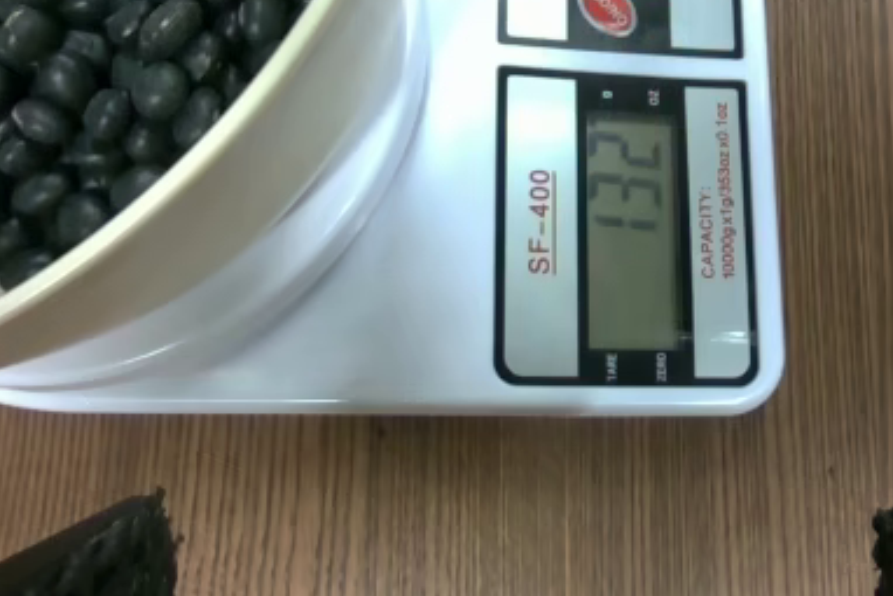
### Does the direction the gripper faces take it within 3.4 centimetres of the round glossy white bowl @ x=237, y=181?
No

